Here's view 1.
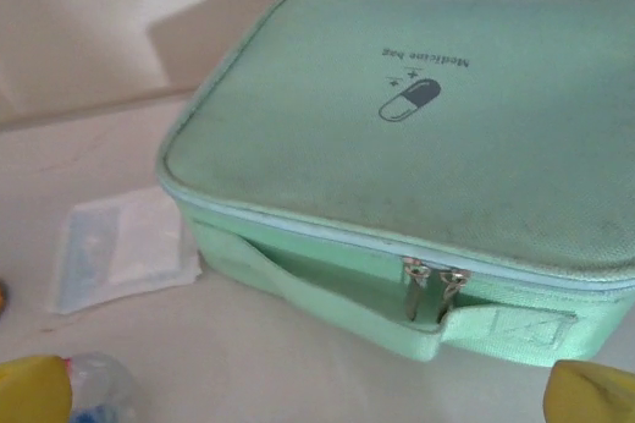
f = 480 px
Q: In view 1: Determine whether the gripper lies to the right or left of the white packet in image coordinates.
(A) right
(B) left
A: (A)
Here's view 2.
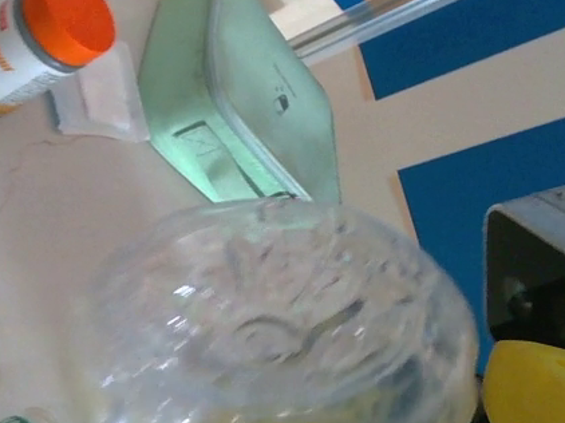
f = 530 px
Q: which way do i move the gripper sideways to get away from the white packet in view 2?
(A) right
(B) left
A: (A)
